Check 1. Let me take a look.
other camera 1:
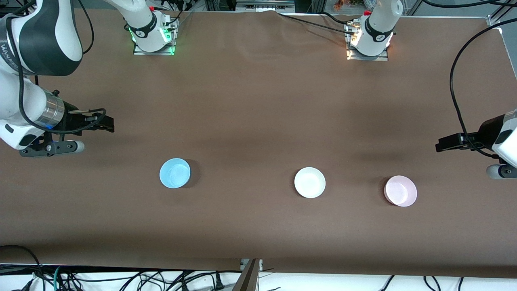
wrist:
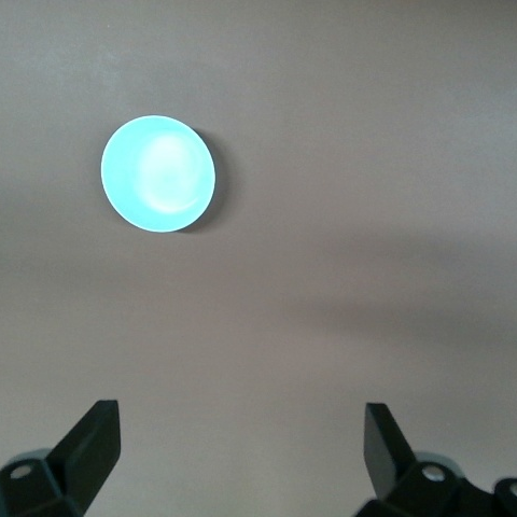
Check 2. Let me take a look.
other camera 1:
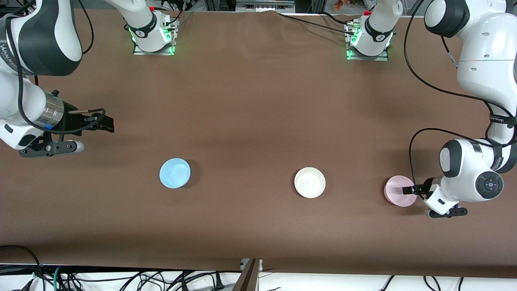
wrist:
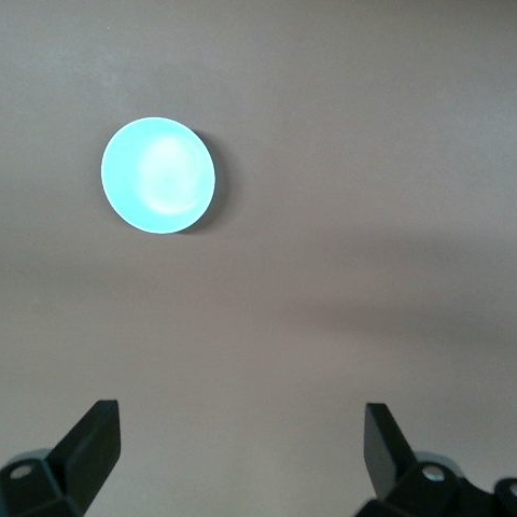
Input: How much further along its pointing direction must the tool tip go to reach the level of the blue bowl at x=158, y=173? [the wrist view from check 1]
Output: 12.7 inches
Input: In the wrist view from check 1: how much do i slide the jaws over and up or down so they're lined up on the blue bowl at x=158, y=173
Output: 4.6 inches to the left / 4.8 inches up
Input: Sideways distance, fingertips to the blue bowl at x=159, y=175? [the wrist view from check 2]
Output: 4.5 inches to the left
